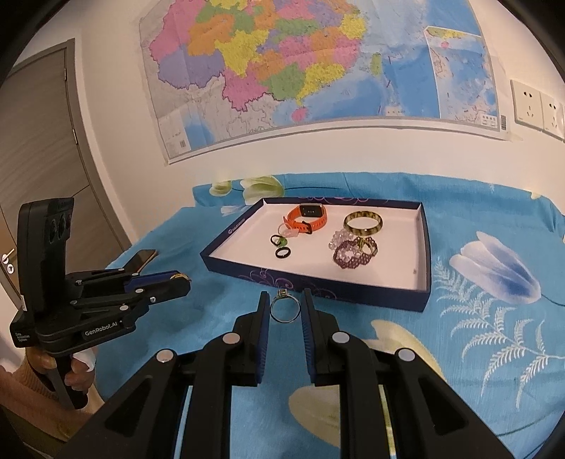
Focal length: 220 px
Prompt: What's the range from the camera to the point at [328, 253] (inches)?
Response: The point at [328, 253] sits about 11.3 in away.

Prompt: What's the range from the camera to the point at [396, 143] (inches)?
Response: The point at [396, 143] sits about 13.2 in away.

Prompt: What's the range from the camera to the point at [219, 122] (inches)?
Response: The point at [219, 122] sits about 18.5 in away.

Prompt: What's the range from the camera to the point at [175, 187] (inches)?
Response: The point at [175, 187] sits about 27.6 in away.

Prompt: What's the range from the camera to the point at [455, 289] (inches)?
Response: The point at [455, 289] sits about 7.1 in away.

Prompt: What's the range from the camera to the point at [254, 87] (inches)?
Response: The point at [254, 87] sits about 15.0 in away.

